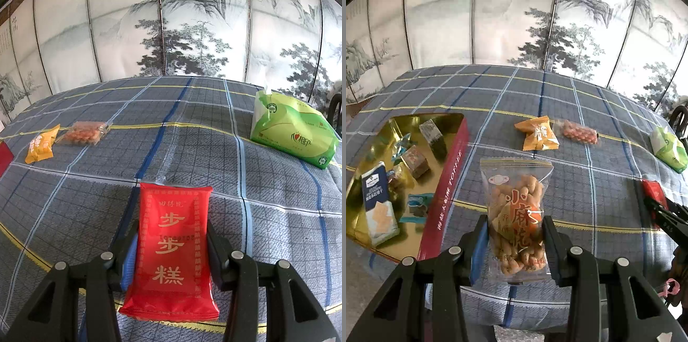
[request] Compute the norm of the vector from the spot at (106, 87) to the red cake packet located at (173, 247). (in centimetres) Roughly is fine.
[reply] 52 cm
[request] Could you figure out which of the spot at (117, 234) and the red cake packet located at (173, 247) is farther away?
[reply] the spot at (117, 234)
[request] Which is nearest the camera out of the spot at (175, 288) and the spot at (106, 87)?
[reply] the spot at (175, 288)
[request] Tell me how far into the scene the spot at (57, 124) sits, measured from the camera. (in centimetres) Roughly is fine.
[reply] 29 cm
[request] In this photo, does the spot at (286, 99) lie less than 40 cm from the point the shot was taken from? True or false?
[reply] true
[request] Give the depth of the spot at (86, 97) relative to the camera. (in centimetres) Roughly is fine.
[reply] 39 cm
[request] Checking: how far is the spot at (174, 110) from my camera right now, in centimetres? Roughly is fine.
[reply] 27 cm
